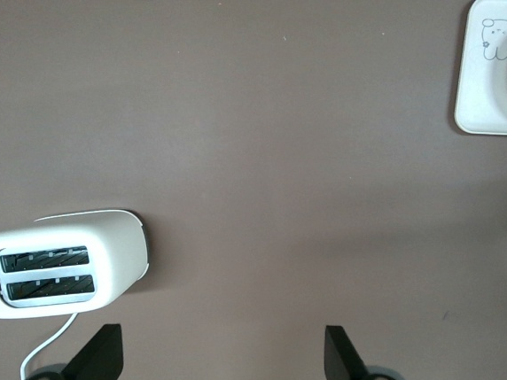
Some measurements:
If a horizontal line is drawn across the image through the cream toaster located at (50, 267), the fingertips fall below it.
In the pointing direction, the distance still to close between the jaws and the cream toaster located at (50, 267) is 0.33 m.
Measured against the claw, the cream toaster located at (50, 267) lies left.
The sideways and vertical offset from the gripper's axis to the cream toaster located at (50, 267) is 0.27 m left and 0.04 m down.
